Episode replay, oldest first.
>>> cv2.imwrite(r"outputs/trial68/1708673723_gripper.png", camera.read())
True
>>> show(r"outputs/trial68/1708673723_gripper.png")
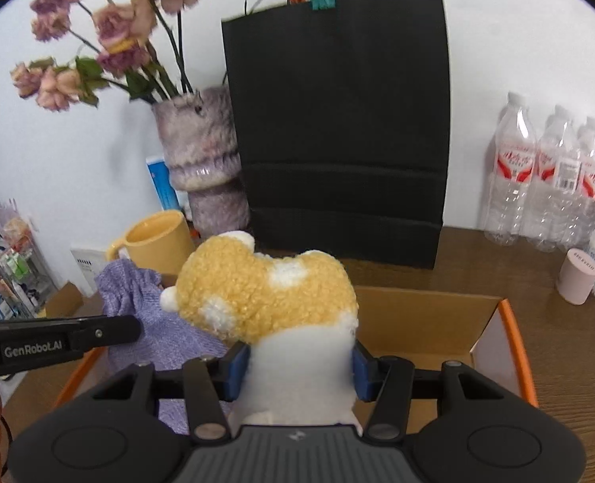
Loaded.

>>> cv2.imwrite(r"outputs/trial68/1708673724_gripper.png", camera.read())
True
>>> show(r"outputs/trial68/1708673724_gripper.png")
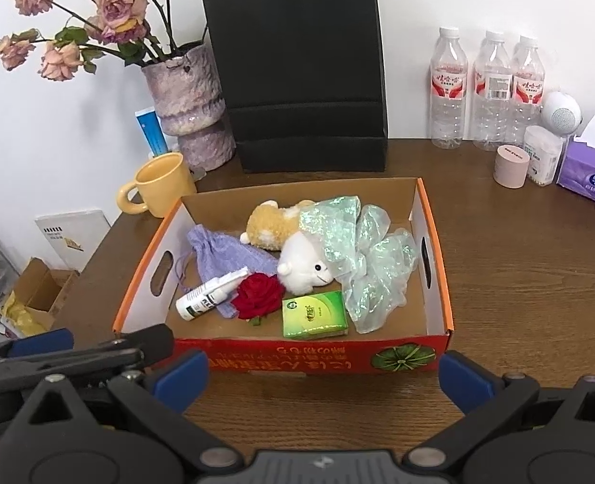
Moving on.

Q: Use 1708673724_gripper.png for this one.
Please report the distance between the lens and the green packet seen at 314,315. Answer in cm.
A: approx. 35.8 cm
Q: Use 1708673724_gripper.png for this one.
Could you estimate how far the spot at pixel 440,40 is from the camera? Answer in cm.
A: approx. 48.3 cm
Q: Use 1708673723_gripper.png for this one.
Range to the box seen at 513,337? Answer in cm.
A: approx. 15.9 cm
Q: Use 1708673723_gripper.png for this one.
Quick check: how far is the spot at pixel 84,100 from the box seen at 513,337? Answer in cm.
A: approx. 54.8 cm
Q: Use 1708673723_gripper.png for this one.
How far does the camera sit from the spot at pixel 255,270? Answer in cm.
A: approx. 13.8 cm
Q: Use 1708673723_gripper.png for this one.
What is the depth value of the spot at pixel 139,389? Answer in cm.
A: approx. 6.6 cm
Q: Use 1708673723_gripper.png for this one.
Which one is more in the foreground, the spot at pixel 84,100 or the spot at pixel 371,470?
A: the spot at pixel 371,470
